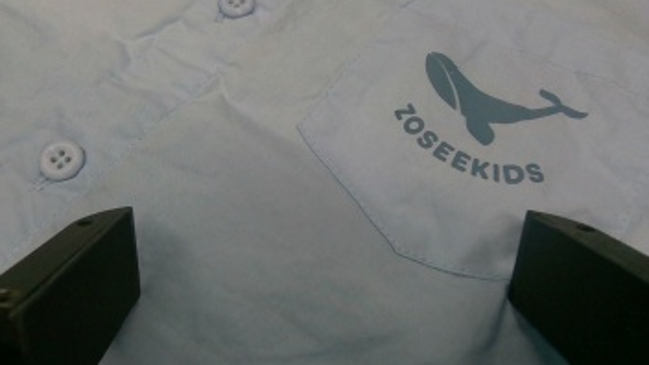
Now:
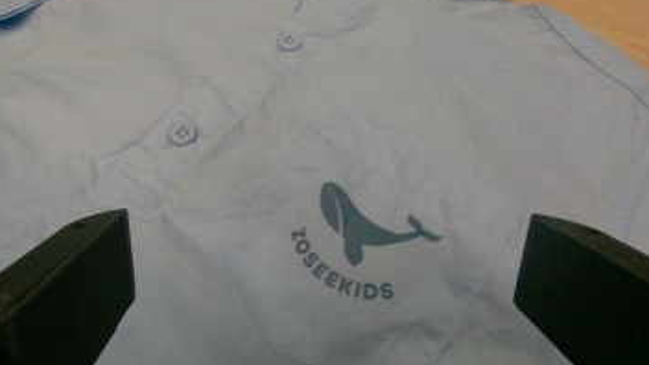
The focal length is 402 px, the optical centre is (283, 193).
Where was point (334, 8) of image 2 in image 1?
out of view
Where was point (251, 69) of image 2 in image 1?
out of view
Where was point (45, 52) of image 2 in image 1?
out of view
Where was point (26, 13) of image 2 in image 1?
out of view
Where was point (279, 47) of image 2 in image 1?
out of view
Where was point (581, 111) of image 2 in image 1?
out of view
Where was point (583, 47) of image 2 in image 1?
out of view
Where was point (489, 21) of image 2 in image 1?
out of view
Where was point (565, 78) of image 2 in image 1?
out of view
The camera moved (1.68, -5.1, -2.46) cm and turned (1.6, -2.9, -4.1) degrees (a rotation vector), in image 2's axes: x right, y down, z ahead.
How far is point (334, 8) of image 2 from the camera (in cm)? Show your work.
Match in image 1: out of view, so can't triangulate
Depth: about 22.3 cm
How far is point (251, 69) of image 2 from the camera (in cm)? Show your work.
Match in image 1: out of view, so can't triangulate
Depth: about 20.0 cm
